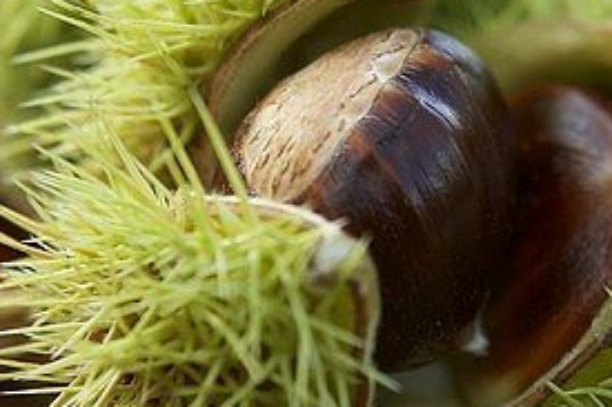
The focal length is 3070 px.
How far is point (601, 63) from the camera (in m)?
0.240
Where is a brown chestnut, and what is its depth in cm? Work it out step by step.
Pixel: (395, 174)
Edge pixels: (339, 47), (466, 330)
Apparent size = sqrt((466 - 339)^2 + (330 - 47)^2) = 310 px
Real size ≈ 2.2 cm
Depth = focal length * real size / apparent size = 3070 * 2.2 / 310 = 21.8 cm
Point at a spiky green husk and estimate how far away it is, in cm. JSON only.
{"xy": [250, 303], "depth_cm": 20.9}
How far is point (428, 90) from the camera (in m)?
0.219
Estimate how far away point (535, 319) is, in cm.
22.6
